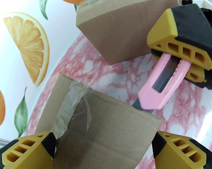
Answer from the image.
Work out which of the spot at <69, 67> and the spot at <79, 115> is closer to the camera.
Options: the spot at <69, 67> | the spot at <79, 115>
the spot at <79, 115>

Between the spot at <185, 98> and the spot at <139, 79>, what's closest to the camera?
Options: the spot at <139, 79> | the spot at <185, 98>
the spot at <185, 98>

Of the larger box located at <118, 32> and the spot at <95, 138>, which one is farther from the camera?
Options: the larger box located at <118, 32> | the spot at <95, 138>
the larger box located at <118, 32>

How far into the scene is the spot at <16, 109>, counting from the camera?
Options: 38.4 centimetres | 22.7 centimetres
38.4 centimetres

I want to know how far the spot at <90, 113> is from the camera.
Options: 4.9 centimetres | 17.0 centimetres | 9.1 centimetres | 2.6 centimetres
9.1 centimetres

dist the larger box located at <118, 32> to the spot at <79, 115>?
Options: 18.5 centimetres | 32.0 centimetres
18.5 centimetres

